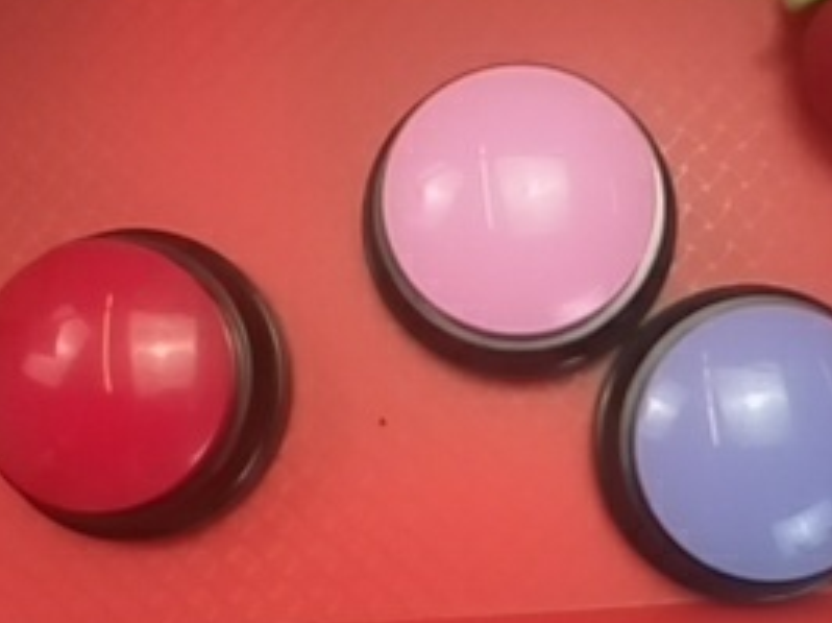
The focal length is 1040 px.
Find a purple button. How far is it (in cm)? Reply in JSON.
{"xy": [771, 436], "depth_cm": 26.2}
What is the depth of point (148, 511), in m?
0.27
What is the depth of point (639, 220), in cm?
27.0
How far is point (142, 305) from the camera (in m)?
0.26
